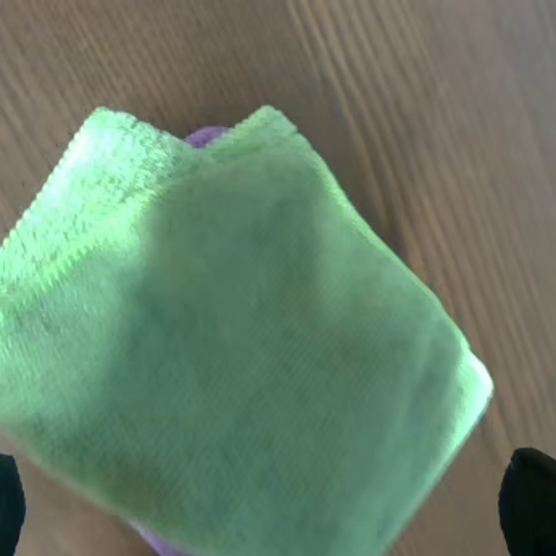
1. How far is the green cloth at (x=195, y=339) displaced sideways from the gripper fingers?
My estimate is 1.5 centimetres to the left.
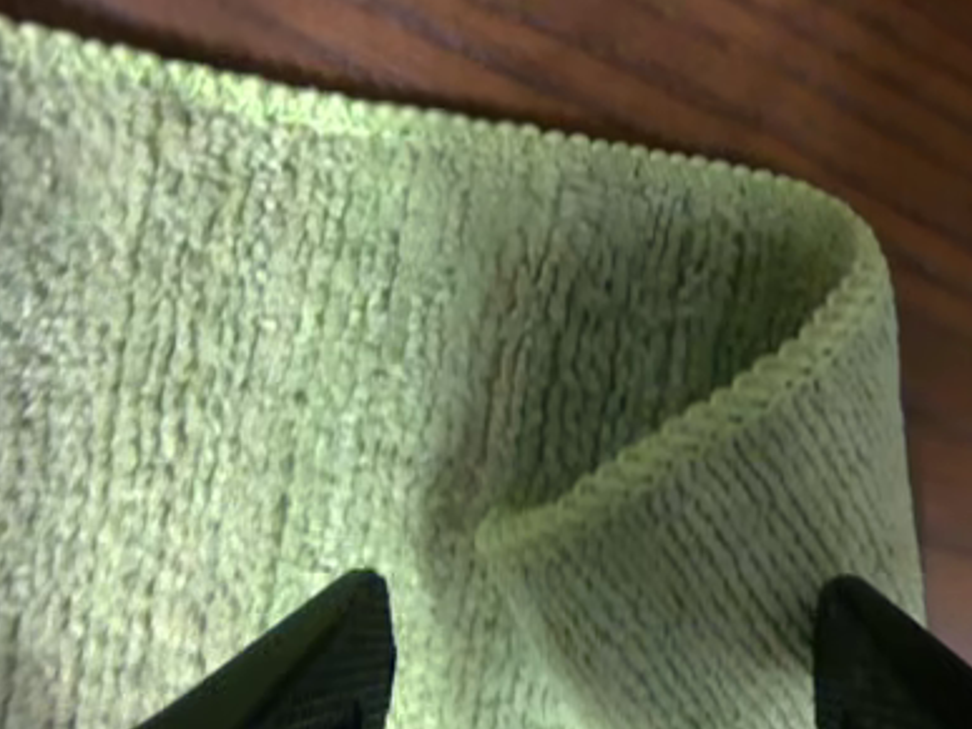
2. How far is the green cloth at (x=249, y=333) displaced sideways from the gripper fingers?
My estimate is 4.4 centimetres to the left.
